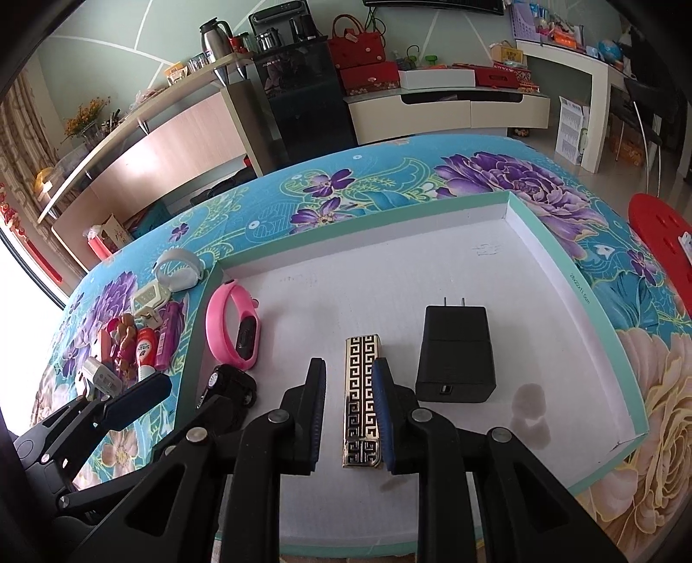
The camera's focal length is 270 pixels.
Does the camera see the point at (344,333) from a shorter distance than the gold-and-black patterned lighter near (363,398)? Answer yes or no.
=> no
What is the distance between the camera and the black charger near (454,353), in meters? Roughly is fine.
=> That's 0.13m.
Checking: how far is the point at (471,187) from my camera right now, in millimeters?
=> The depth is 256mm.
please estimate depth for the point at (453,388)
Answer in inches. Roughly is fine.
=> Close to 5in.
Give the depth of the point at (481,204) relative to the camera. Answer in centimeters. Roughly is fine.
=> That's 21cm.
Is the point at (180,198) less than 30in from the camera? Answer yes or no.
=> no
